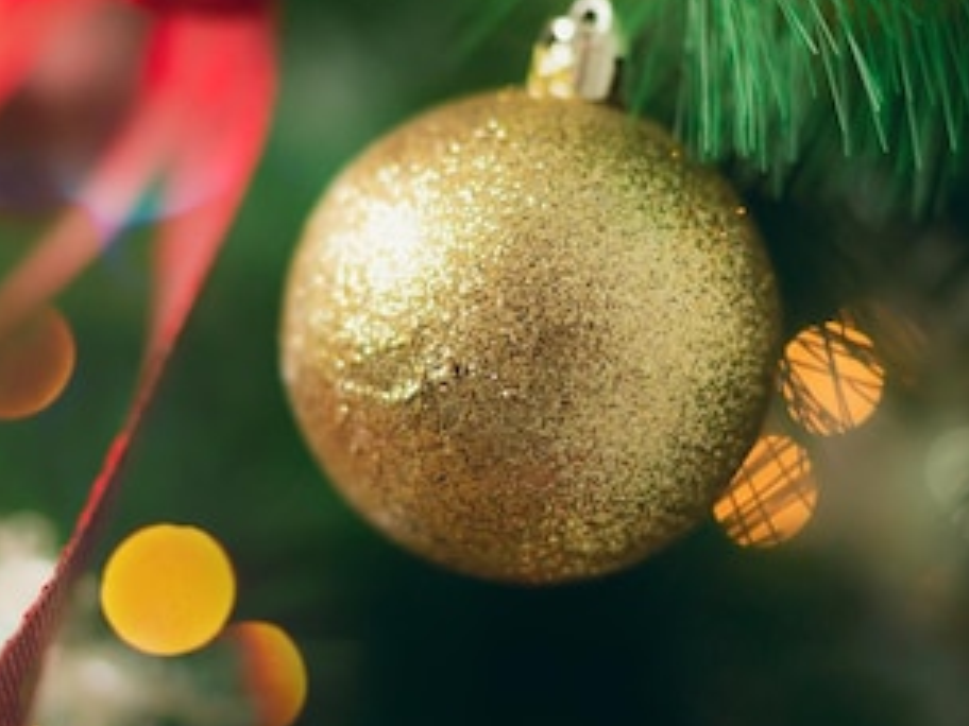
The width of the gold glitter bauble is 5.7 cm.
